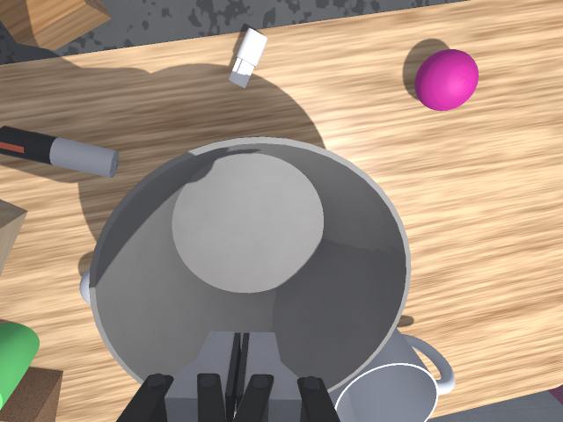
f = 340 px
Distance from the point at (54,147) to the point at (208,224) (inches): 4.2 inches
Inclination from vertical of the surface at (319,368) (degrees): 10 degrees
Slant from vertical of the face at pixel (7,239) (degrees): 0 degrees
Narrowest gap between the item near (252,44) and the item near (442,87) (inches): 4.0 inches
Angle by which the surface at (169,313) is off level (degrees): 76 degrees
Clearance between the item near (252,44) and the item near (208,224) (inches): 1.5 inches
